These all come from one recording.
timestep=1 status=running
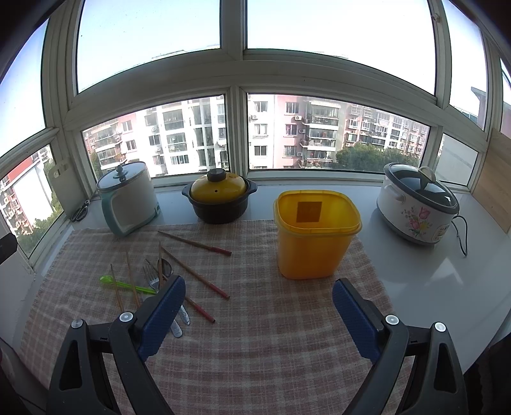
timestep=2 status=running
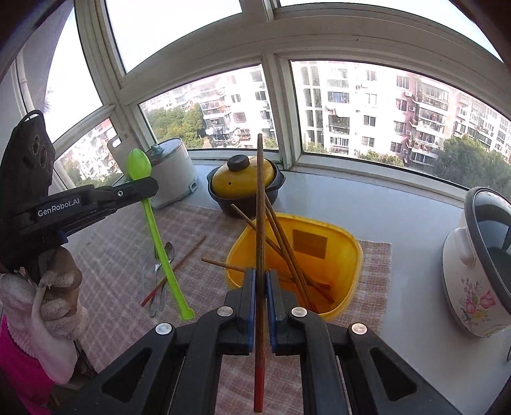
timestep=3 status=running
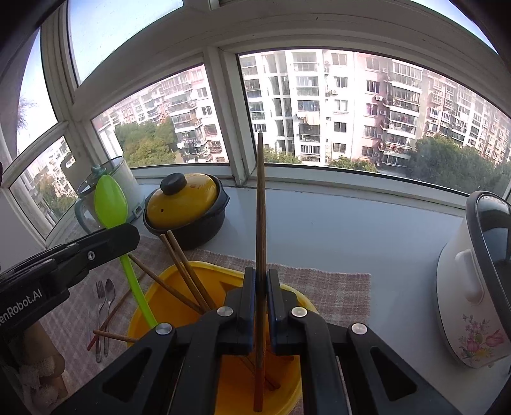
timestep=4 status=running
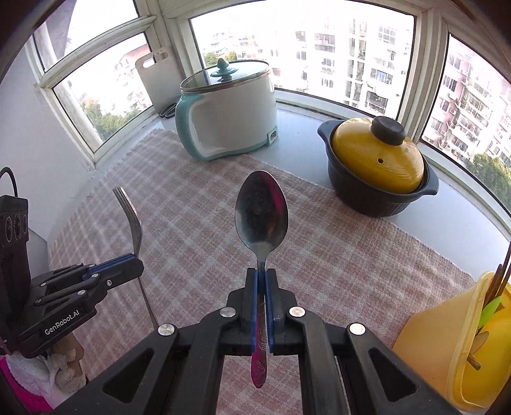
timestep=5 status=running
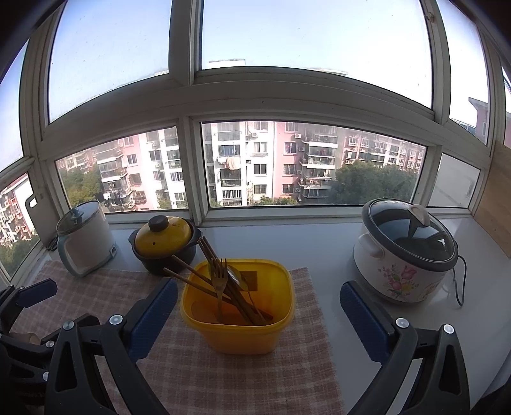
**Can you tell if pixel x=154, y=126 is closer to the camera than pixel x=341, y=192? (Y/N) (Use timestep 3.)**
N

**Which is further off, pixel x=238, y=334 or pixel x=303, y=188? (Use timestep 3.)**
pixel x=303, y=188

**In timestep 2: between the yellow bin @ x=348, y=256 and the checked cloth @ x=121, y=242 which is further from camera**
the checked cloth

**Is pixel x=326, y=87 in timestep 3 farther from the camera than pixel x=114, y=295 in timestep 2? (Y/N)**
N

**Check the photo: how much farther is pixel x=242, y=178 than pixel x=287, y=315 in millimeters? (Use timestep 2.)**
325 mm

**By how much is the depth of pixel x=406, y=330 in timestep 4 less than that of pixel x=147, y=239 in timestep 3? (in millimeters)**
242 mm

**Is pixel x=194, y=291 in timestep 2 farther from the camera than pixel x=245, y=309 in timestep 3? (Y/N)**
Y

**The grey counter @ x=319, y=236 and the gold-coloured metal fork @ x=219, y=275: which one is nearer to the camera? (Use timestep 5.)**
the gold-coloured metal fork

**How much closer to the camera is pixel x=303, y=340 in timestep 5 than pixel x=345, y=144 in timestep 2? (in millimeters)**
170 mm

